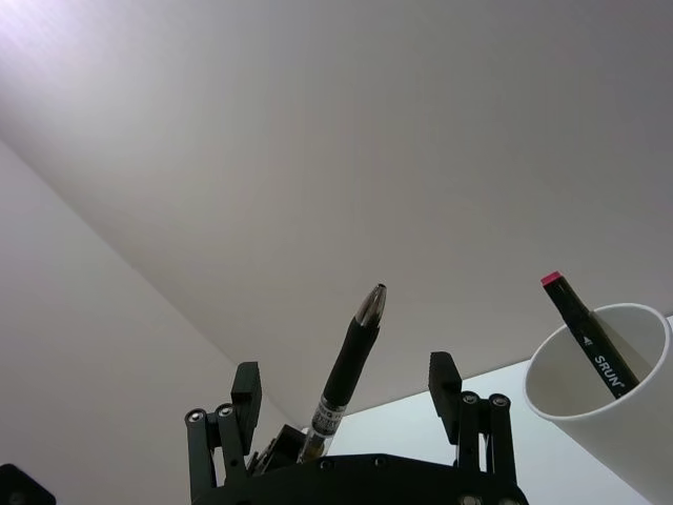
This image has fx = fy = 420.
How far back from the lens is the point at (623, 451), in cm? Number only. 21
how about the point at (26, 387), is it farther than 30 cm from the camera yes
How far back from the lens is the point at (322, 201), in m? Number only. 0.50
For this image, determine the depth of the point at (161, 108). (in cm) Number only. 54
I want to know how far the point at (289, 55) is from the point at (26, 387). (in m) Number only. 0.61
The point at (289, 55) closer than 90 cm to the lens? yes
